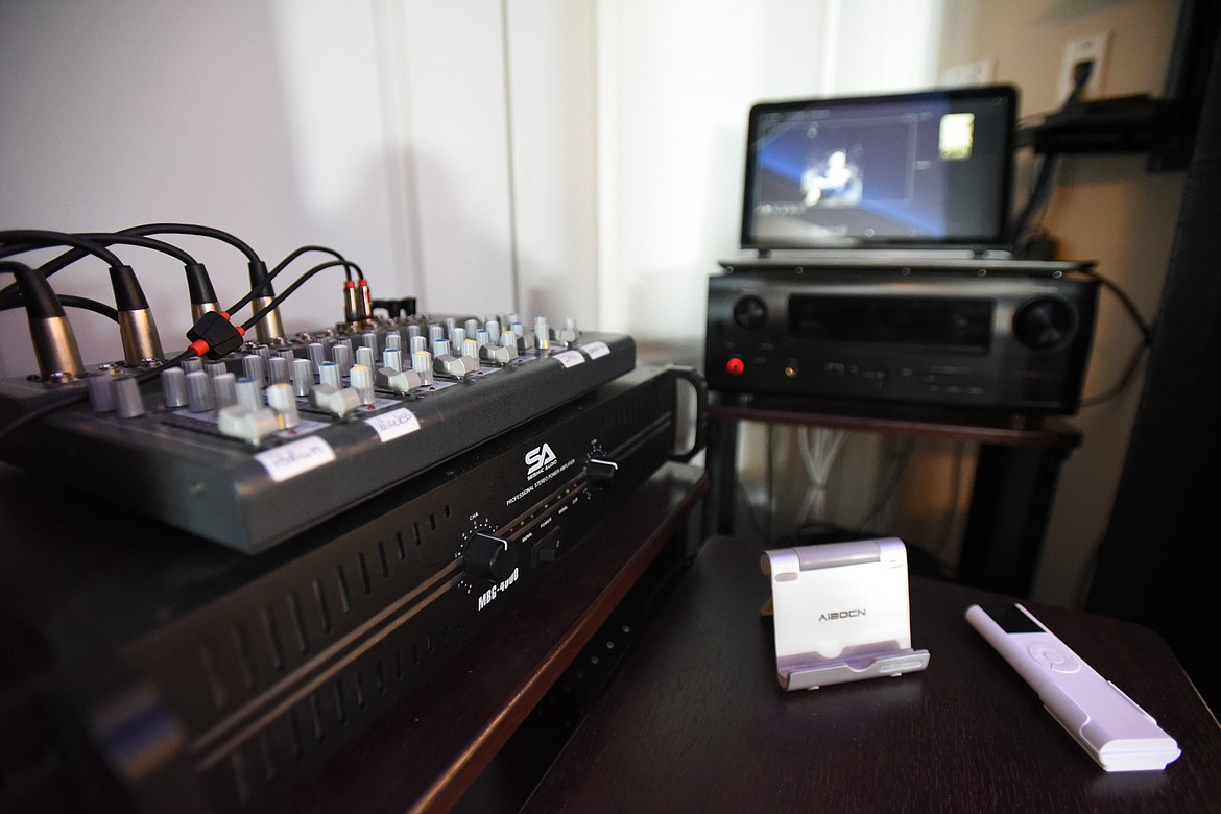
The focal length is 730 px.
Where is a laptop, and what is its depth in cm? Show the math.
Location: (883, 173)
Edge pixels: (746, 183), (1010, 164)
Size in the image = √((1010 - 746)² + (183 - 164)²) = 265 px
Real size ≈ 27.1 cm
Depth = focal length · real size / size in the image = 730 · 27.1 / 265 = 74.7 cm
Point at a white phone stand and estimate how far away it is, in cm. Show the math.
Location: (841, 613)
Edge pixels: (798, 547), (882, 675)
Size in the image = √((882 - 798)² + (675 - 547)²) = 153 px
Real size ≈ 9.4 cm
Depth = focal length · real size / size in the image = 730 · 9.4 / 153 = 44.8 cm
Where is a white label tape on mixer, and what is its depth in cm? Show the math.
Location: (295, 458)
Edge pixels: (263, 465), (332, 449)
Size in the image = √((332 - 263)² + (465 - 449)²) = 71 px
Real size ≈ 2.9 cm
Depth = focal length · real size / size in the image = 730 · 2.9 / 71 = 29.8 cm
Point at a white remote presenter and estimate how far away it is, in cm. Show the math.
Location: (1075, 692)
Edge pixels: (970, 606), (1163, 768)
Size in the image = √((1163 - 970)² + (768 - 606)²) = 252 px
Real size ≈ 14.1 cm
Depth = focal length · real size / size in the image = 730 · 14.1 / 252 = 40.8 cm
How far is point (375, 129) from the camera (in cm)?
73.8
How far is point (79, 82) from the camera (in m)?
0.516
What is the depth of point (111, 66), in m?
0.530
